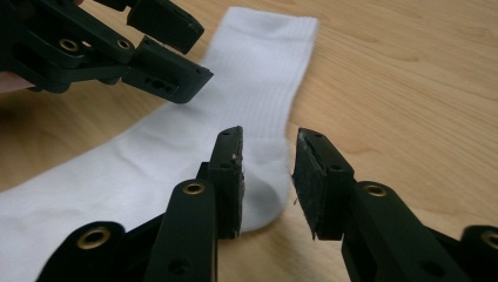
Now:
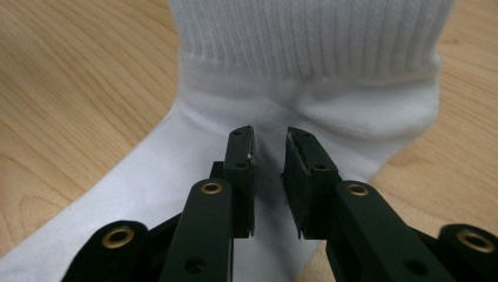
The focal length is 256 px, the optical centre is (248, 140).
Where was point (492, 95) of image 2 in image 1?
[439, 103]
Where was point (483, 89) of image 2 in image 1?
[432, 98]
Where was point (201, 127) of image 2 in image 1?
[199, 119]
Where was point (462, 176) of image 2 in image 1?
[403, 164]
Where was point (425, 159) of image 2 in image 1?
[376, 149]
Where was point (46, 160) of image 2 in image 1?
[80, 139]
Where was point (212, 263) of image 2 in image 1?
on the gripper
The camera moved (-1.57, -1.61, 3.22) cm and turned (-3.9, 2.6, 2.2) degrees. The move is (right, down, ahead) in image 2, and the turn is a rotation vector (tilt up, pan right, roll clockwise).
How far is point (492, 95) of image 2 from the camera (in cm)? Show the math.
Same point in image 1: (439, 103)
Lens distortion: small
Corrected for the turn = (439, 103) rotated by (3.9, -2.6, -2.2) degrees = (422, 79)
Shift in x = 422 - 492 = -70 px
Pixels from centre = 422 - 248 = 174 px
Depth = (focal length * move right - pixels from centre * move ahead) / shift = (256 * (-1.57) - 174 * 3.22) / (-70) = (-401.92 - 560.28) / (-70) = -962.2 / (-70) = 13.7 cm
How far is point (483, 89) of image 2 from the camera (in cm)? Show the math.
Same point in image 1: (432, 98)
Lens distortion: small
Corrected for the turn = (432, 98) rotated by (3.9, -2.6, -2.2) degrees = (415, 75)
Shift in x = 415 - 483 = -68 px
Pixels from centre = 415 - 248 = 167 px
Depth = (focal length * move right - pixels from centre * move ahead) / shift = (256 * (-1.57) - 167 * 3.22) / (-68) = (-401.92 - 537.74) / (-68) = -939.66 / (-68) = 13.8 cm
